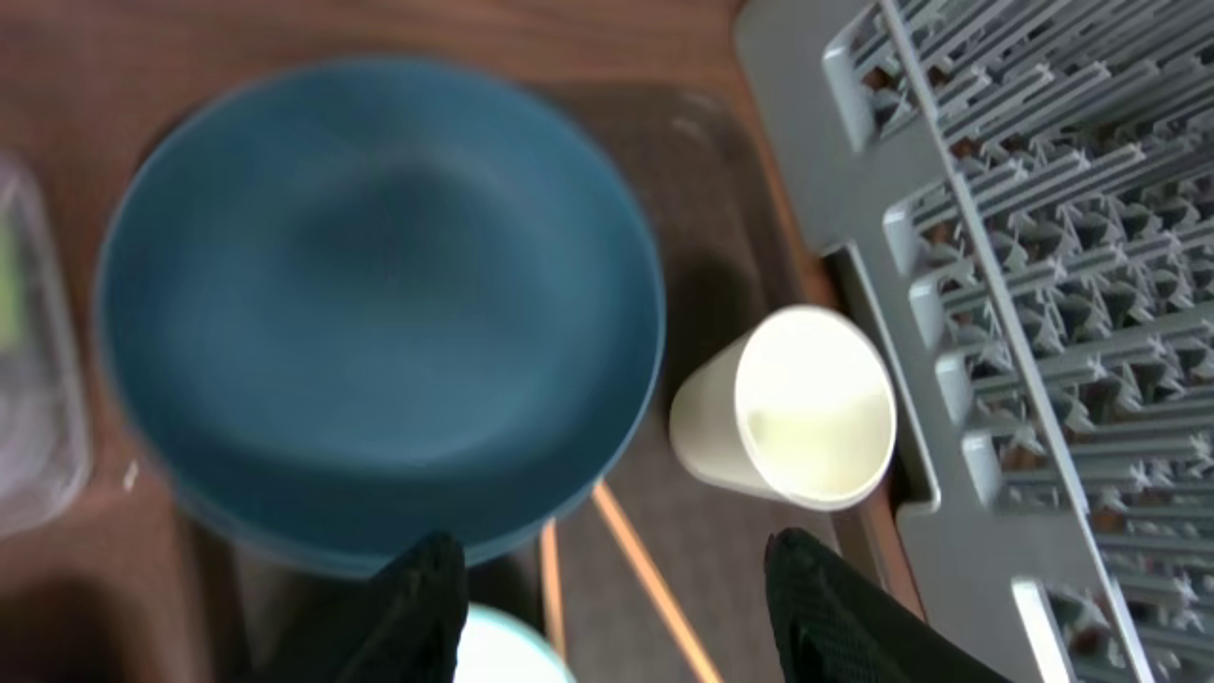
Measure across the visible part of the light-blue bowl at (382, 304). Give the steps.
True span ~ 19.7 cm
Opposite edges: (102, 344), (660, 284)
Span in pixels = sqrt((660 - 102)**2 + (344 - 284)**2) = 561 px
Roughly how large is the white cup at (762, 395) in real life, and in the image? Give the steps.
True span ~ 8.7 cm
Opposite edges: (689, 377), (893, 427)
Span in pixels = sqrt((893 - 689)**2 + (427 - 377)**2) = 210 px
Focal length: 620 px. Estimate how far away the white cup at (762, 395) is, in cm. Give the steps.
Depth = focal length * true span / span in pixels = 620 * 8.7 / 210 = 25.7 cm
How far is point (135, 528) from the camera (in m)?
0.227
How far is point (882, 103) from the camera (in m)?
0.309
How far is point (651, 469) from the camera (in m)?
0.301
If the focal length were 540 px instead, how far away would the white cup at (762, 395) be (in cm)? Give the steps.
Depth = focal length * true span / span in pixels = 540 * 8.7 / 210 = 22.4 cm
